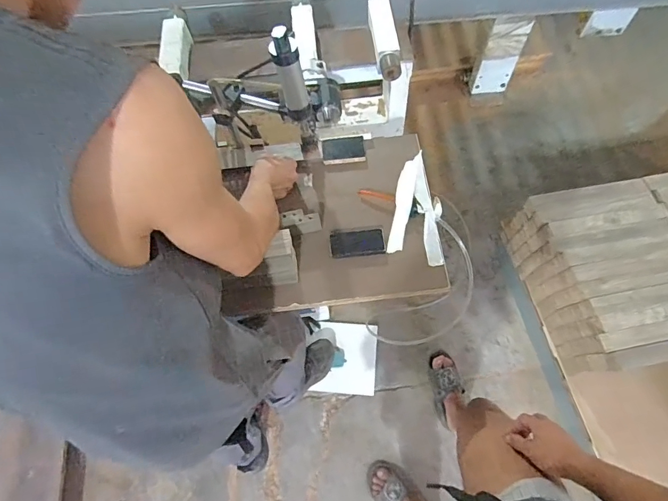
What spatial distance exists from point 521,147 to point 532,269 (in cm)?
71.8

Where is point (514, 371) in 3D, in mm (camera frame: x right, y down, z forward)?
(706, 471, 1544)

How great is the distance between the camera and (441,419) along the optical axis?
1434mm

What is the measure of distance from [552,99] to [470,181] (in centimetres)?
68.5

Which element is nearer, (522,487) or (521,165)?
(522,487)

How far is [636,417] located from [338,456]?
986 mm

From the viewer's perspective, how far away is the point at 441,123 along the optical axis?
1.910 m

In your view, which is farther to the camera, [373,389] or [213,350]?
[373,389]

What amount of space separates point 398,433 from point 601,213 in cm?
101.4

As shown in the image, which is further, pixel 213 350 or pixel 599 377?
pixel 599 377

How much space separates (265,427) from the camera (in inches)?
58.86

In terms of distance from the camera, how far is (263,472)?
4.751 ft

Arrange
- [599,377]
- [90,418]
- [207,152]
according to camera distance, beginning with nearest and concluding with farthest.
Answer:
[207,152]
[90,418]
[599,377]

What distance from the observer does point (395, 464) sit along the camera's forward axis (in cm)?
140.7

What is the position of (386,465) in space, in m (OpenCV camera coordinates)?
(0.187, 0.748, 1.414)

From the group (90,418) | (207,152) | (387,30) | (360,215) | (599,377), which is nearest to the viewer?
(207,152)

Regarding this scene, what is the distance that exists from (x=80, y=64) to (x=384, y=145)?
712mm

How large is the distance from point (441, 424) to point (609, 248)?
81.4 cm

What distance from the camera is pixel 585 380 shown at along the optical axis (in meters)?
1.311

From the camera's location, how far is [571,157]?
1.828 m

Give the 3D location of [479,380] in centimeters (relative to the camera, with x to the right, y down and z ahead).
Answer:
(55.6, 49.4, 151.6)

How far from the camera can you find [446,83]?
1.984m

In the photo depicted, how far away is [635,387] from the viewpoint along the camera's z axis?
4.054ft
